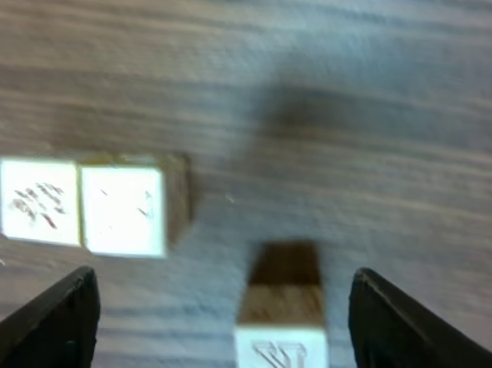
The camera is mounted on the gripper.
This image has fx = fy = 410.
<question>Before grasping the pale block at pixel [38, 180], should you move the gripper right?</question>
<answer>no</answer>
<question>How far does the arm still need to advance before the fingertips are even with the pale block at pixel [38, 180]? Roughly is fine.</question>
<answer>5 centimetres from the fingertips.</answer>
